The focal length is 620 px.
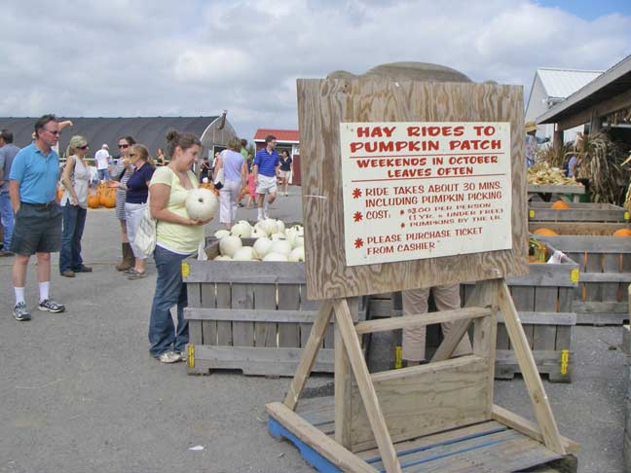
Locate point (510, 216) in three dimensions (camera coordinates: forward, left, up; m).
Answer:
(3.78, -1.18, 0.12)

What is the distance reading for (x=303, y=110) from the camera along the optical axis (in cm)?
319

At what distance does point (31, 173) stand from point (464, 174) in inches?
192

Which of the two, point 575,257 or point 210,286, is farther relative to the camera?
point 575,257

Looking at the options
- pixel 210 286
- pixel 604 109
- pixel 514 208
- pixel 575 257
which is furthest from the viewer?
pixel 604 109

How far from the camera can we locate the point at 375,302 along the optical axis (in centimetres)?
565

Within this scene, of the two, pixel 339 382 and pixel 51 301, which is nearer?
pixel 339 382

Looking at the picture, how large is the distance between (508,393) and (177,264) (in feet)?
9.43

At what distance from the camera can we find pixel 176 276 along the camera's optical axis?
17.4 ft

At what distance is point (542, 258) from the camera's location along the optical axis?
6.02 meters

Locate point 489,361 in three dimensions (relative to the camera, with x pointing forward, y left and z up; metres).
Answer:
(3.84, -1.07, -0.77)

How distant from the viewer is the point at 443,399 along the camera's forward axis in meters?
3.73

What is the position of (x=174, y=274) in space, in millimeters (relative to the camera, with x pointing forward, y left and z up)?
(5289, 1192, -326)

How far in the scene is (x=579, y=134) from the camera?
40.7 feet

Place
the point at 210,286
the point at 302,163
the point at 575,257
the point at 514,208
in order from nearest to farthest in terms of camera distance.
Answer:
the point at 302,163
the point at 514,208
the point at 210,286
the point at 575,257

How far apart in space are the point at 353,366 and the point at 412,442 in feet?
2.38

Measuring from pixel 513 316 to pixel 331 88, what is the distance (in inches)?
68.3

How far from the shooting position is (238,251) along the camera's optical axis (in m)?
5.94

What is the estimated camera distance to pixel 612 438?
4098mm

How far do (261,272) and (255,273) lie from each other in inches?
1.9

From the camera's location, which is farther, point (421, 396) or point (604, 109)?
point (604, 109)

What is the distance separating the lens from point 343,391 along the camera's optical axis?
3436mm

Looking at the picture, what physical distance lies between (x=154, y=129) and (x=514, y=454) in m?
42.4
